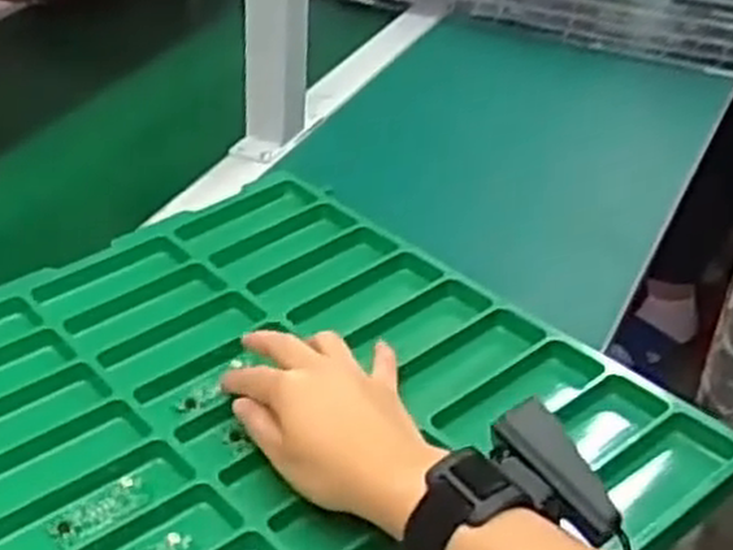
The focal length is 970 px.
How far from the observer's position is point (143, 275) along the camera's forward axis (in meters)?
0.66

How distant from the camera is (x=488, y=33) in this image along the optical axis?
1.10 meters

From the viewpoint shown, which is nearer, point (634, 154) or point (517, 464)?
point (517, 464)

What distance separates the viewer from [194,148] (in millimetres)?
1015

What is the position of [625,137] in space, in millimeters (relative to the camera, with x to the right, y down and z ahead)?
(221, -118, 913)

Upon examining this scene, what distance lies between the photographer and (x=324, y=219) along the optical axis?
731mm

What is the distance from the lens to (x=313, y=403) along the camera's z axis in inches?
19.44

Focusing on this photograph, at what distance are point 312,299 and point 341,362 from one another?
0.418ft

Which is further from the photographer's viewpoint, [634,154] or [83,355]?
[634,154]

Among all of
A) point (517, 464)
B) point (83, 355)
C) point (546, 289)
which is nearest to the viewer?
point (517, 464)

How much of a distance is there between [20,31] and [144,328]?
1.961 ft

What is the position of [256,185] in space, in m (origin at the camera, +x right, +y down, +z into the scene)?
(-0.086, -0.069, 0.760)

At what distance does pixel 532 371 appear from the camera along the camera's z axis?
0.62m

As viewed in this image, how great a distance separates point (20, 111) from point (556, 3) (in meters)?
0.59

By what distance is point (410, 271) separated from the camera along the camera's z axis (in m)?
0.69

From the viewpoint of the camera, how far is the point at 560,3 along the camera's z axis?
3.555 ft

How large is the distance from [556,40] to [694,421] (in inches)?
24.31

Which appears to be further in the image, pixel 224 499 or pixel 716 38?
pixel 716 38

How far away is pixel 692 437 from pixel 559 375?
0.08 m

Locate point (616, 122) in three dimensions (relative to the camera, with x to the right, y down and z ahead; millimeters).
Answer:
(219, -134, 938)

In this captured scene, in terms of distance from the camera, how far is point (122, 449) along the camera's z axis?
1.732 ft

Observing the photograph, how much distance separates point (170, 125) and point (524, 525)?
67.8 cm

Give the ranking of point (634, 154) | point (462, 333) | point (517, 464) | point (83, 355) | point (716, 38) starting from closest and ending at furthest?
point (517, 464) < point (83, 355) < point (462, 333) < point (634, 154) < point (716, 38)
